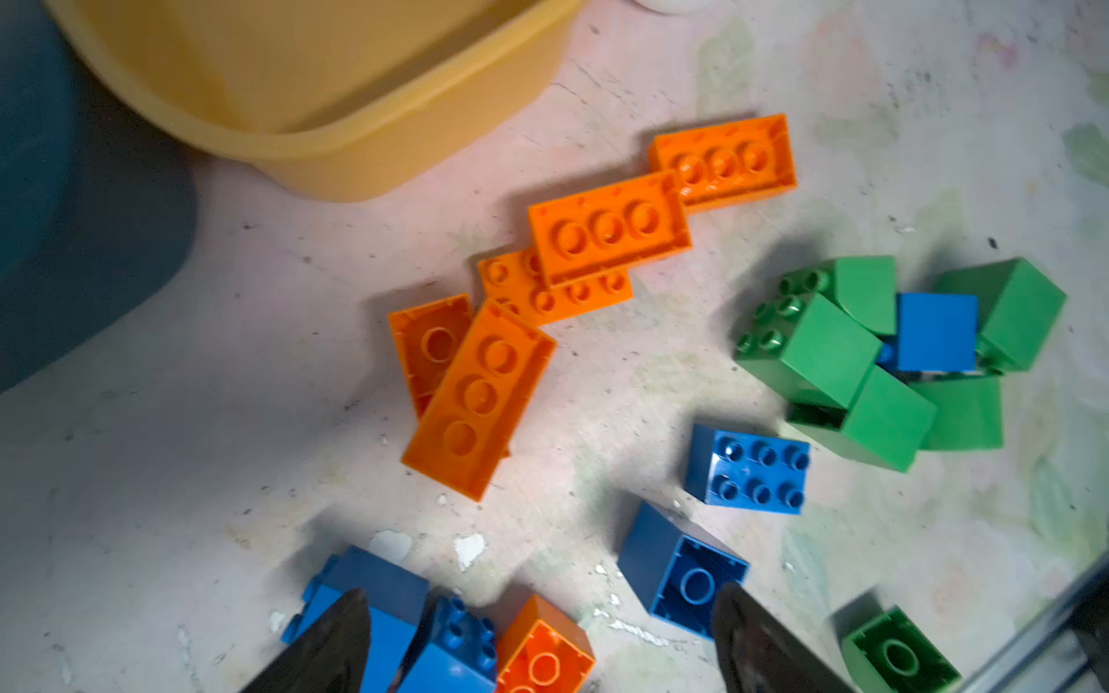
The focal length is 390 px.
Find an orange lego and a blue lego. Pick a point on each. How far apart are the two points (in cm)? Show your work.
Orange lego: pixel (733, 160), depth ~ 17.2 cm
Blue lego: pixel (748, 470), depth ~ 17.5 cm
Gap across the image ~ 12.9 cm
Depth gap = 17.5 - 17.2 = 0.3 cm
Distance = sqrt(gap across the image**2 + depth gap**2) = sqrt(12.9**2 + 0.3**2) = 12.9 cm
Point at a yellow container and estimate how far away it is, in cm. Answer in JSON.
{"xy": [337, 92], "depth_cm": 15.9}
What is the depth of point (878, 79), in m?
0.199
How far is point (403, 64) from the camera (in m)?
0.162
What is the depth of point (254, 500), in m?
0.163
